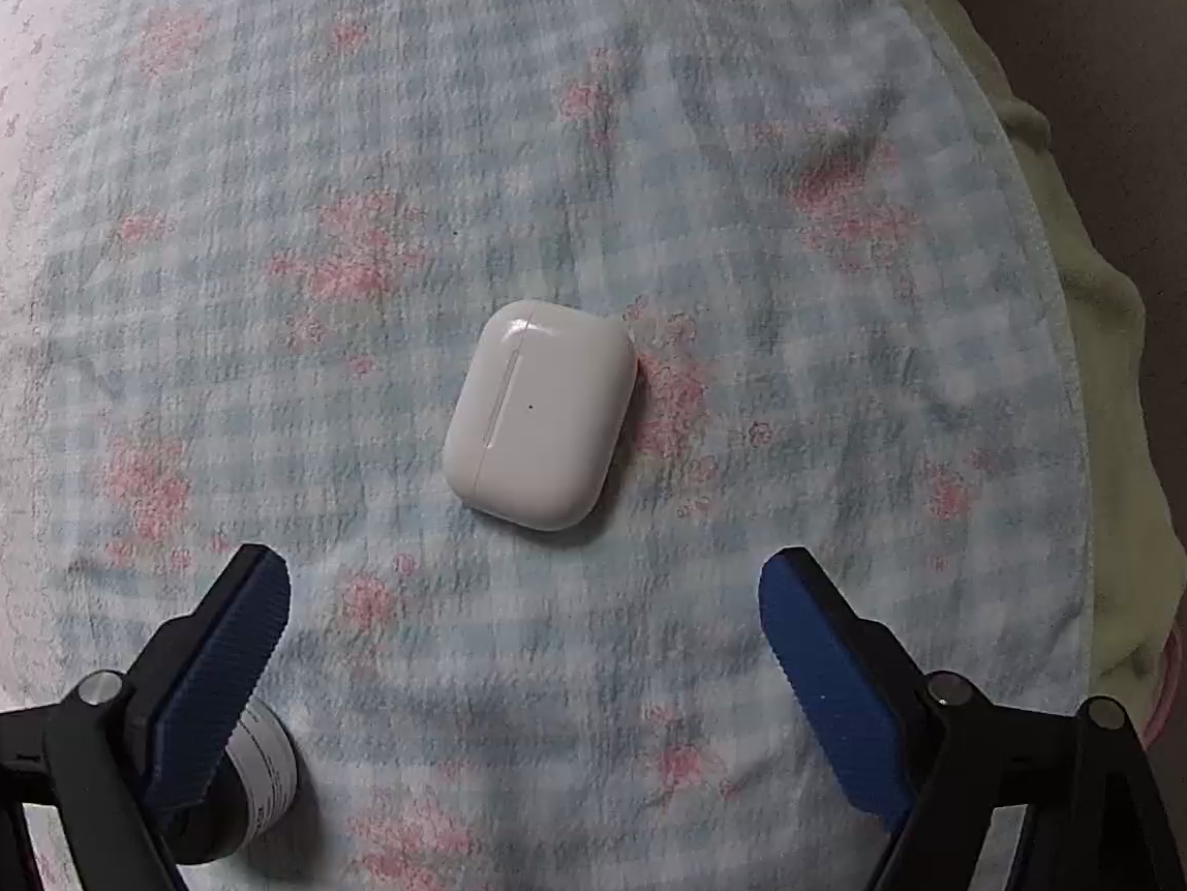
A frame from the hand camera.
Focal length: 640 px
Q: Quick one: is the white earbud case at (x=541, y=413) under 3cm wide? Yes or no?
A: No.
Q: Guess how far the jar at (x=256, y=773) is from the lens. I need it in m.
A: 0.145m.
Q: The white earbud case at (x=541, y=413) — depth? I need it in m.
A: 0.163m.
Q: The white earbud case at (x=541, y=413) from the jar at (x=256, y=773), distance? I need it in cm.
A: 13.3cm.
